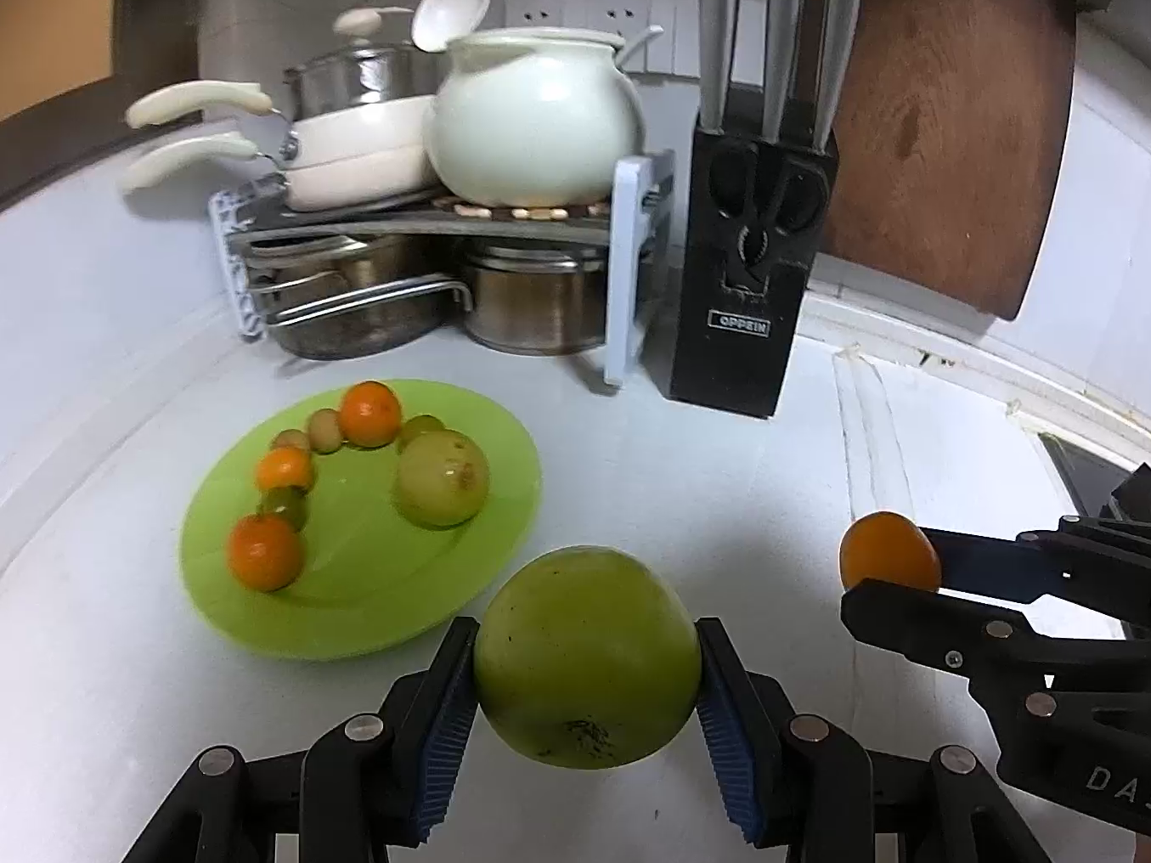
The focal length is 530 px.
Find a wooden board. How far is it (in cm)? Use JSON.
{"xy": [947, 115], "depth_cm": 27.5}
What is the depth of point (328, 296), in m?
0.363
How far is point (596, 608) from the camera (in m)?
0.094
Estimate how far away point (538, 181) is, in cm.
28.8
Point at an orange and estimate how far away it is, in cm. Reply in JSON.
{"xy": [888, 555], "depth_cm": 13.0}
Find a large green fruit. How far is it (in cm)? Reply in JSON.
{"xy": [586, 657], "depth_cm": 9.0}
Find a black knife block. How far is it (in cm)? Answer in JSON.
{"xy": [749, 258], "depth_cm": 30.0}
